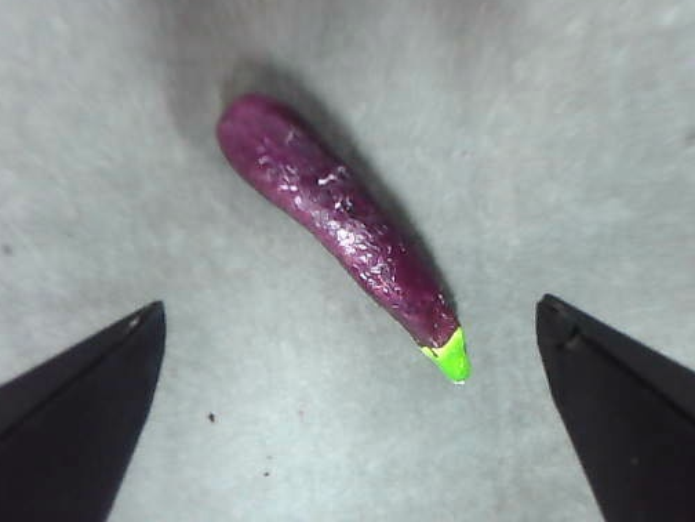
How wide does the hand have to open to take the eggplant located at (x=337, y=224)? -> 3.0 centimeters
How far into the scene is the eggplant located at (x=337, y=224), counting from the camera? -> 27.1 centimeters
What would the eggplant located at (x=337, y=224) measure tip to tip? -> 15.3 centimeters
